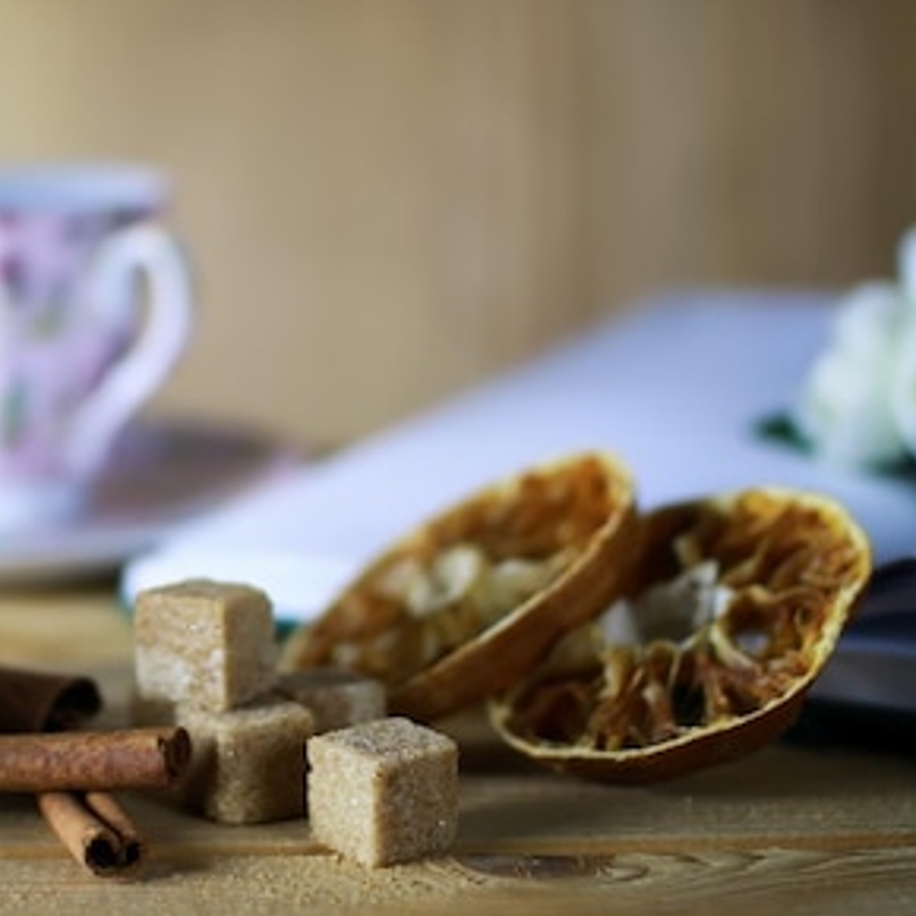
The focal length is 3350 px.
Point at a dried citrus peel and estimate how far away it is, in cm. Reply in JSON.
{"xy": [696, 642], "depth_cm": 53.9}
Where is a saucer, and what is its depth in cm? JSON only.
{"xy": [80, 548], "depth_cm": 66.3}
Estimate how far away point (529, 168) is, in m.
0.955
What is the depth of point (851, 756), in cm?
54.4
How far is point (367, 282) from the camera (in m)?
0.959
